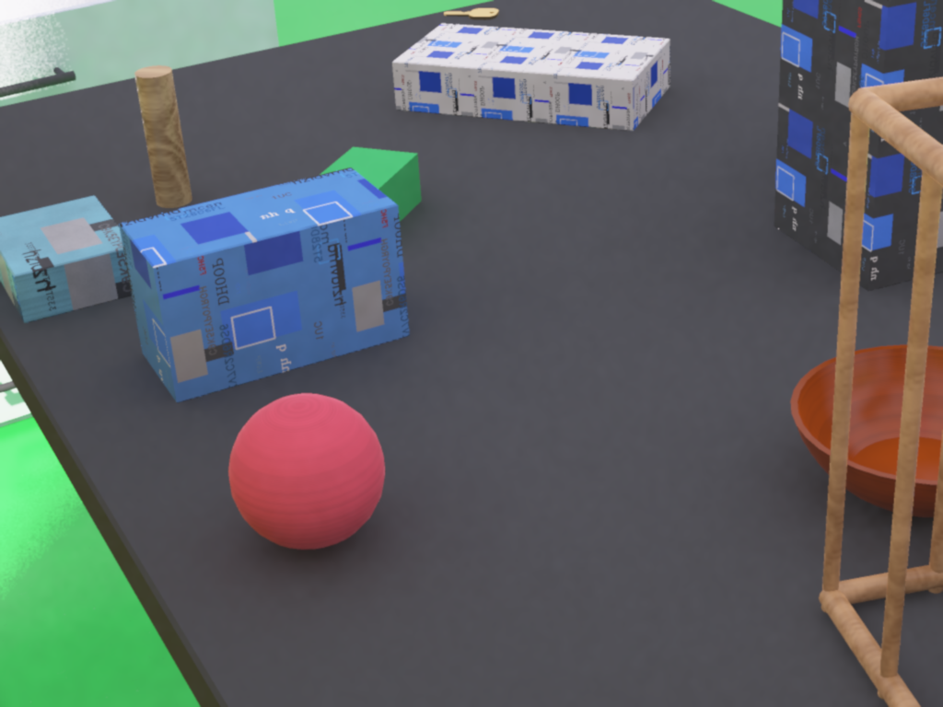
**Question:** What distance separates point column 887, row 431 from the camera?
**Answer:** 73 centimetres

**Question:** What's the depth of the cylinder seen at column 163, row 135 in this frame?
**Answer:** 100 centimetres

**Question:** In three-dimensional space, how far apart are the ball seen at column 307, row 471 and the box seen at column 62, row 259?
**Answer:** 31 centimetres

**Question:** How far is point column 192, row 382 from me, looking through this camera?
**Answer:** 80 centimetres

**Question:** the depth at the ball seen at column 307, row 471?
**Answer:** 65 centimetres

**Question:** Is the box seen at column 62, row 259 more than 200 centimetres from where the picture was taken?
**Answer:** no

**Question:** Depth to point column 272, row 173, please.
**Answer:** 106 centimetres

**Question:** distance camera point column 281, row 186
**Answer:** 84 centimetres

